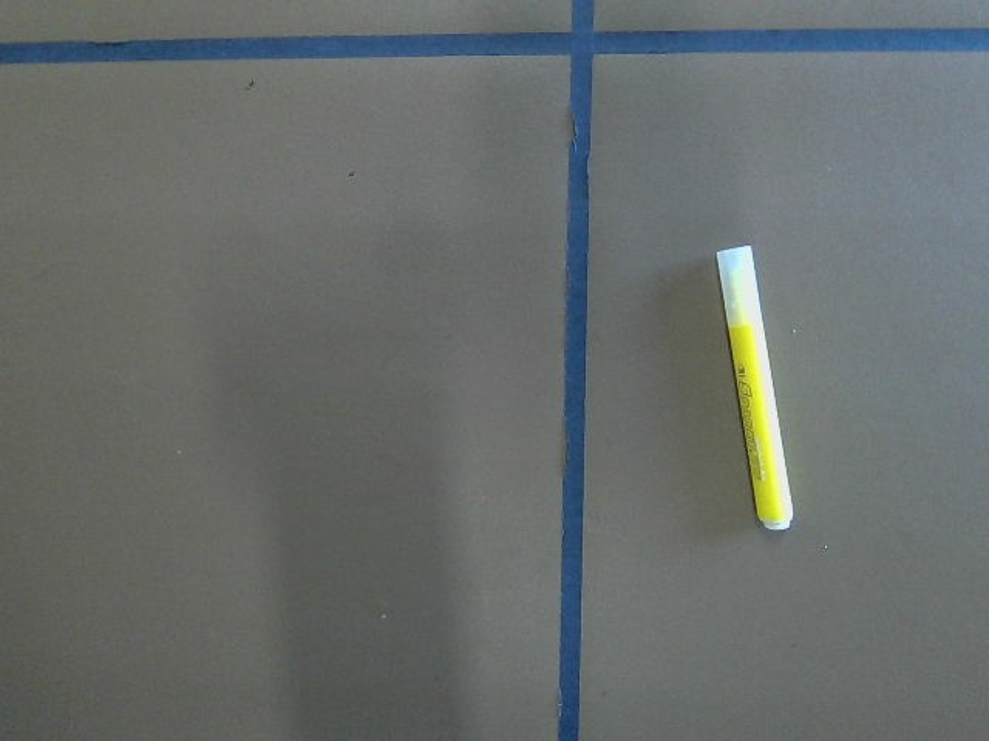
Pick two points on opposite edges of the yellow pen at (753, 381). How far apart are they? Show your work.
Actual size: about 13.3 cm
Endpoints: (733, 249), (777, 528)
Apparent size = sqrt((777 - 733)^2 + (528 - 249)^2) = 282 px
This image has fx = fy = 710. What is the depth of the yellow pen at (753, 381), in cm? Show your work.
Depth = focal length * actual size / apparent size = 710 * 13.3 / 282 = 33.5 cm
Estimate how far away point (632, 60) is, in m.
0.333
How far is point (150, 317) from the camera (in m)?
0.355
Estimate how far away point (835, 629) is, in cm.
34.5
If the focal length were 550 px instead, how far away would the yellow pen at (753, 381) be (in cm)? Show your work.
Depth = focal length * actual size / apparent size = 550 * 13.3 / 282 = 25.9 cm
